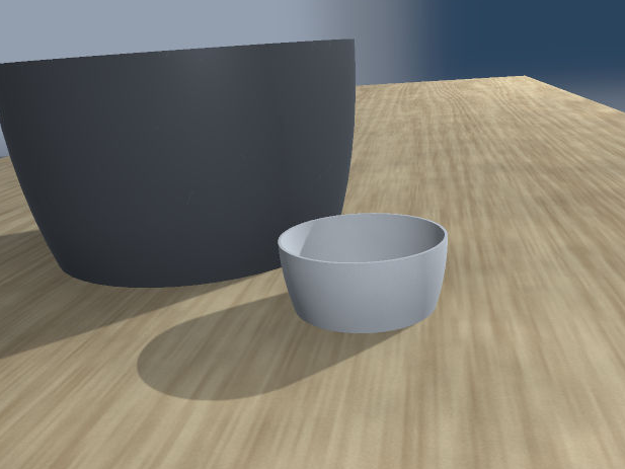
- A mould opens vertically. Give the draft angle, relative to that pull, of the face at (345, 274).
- 3°.
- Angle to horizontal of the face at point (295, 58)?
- 89°.
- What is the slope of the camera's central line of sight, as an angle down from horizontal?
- 17°.
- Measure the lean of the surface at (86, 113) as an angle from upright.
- 3°.
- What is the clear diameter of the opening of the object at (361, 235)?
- 7.4cm.
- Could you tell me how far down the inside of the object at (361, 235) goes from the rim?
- 2.8cm.
